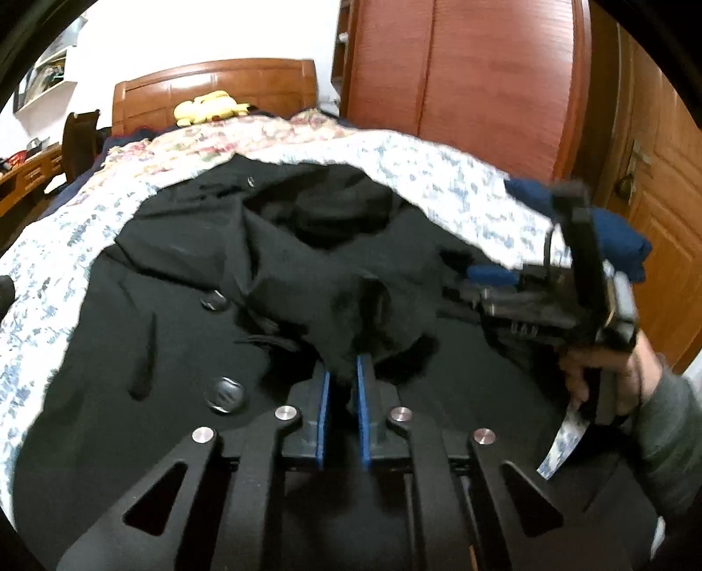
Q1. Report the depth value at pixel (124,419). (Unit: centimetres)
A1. I'd estimate 11.1 cm.

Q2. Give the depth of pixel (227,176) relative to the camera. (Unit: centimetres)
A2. Around 45.5 cm.

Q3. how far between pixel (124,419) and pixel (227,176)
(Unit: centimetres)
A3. approx 46.7 cm

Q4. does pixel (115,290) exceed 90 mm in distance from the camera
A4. yes

